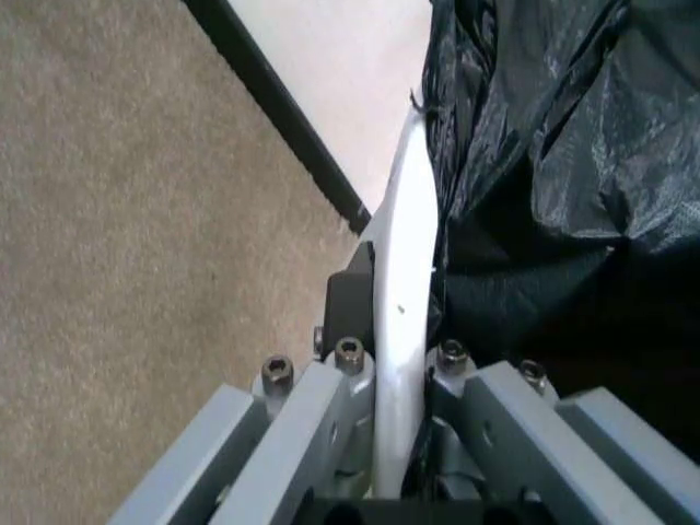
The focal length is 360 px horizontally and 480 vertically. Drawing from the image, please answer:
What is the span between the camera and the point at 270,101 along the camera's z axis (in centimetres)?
49.8

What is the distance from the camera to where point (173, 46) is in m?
0.412

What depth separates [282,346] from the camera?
0.531 metres

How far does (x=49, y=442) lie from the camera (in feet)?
0.994

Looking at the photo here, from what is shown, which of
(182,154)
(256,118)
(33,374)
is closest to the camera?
(33,374)

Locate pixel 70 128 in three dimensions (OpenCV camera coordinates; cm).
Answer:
(-25.8, -9.7, 32.9)

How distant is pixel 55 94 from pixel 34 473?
0.815 ft

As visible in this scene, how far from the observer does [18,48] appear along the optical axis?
30.4cm

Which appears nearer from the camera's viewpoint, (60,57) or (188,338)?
(60,57)

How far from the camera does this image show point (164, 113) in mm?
402

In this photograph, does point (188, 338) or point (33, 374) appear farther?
point (188, 338)

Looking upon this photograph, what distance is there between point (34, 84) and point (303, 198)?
0.341m

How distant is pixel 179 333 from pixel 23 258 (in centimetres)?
14.8

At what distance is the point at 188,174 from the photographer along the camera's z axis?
424 mm

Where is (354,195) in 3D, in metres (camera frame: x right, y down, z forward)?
(0.014, -0.091, 0.603)

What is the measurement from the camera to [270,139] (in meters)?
0.526

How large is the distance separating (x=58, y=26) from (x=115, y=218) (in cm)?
13.8

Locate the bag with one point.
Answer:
(546, 164)
